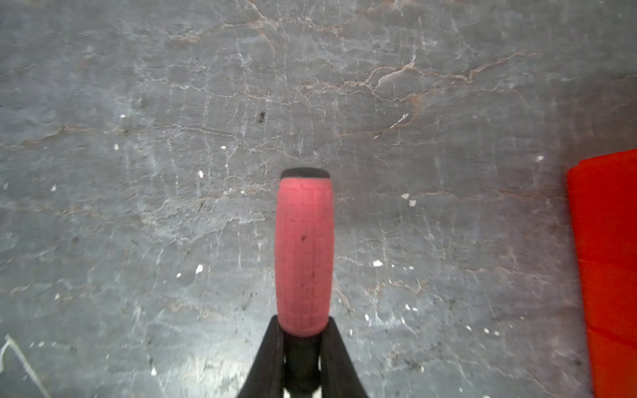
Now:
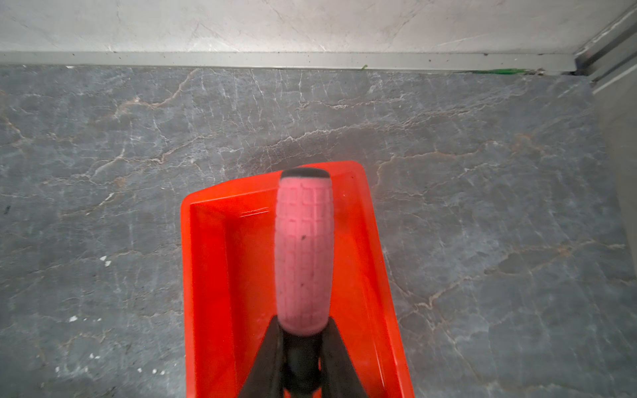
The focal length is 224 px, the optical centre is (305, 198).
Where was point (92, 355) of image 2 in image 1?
[407, 306]
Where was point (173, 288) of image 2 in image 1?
[500, 242]
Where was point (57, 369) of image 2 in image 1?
[366, 317]
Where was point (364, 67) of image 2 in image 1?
out of view
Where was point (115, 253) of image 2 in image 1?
[420, 192]
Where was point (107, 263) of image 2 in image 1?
[412, 202]
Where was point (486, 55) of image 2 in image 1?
out of view
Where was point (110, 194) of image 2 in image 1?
[404, 115]
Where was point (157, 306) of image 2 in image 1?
[482, 260]
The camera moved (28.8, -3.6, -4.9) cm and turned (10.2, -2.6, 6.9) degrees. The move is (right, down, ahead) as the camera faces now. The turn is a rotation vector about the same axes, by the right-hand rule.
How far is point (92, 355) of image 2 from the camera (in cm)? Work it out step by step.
Match in image 1: (407, 306)
Lens distortion: small, but non-square pixels can throw off triangulation
Depth by eye ≈ 20.0 cm
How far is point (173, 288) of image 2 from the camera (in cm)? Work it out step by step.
Match in image 1: (500, 242)
Lens distortion: small
With the camera's turn undone = (500, 242) rotated by (-10.2, 2.6, -6.9) degrees = (535, 261)
Shift in x = 535 − 173 = 362 px
Pixels from centre = 535 − 305 = 230 px
Depth = (focal length × move right − pixels from centre × move ahead) / shift = (224 × 28.8 − 230 × (-4.9)) / 362 = (6451.2 − (-1127)) / 362 = 7578.2 / 362 = 20.9 cm
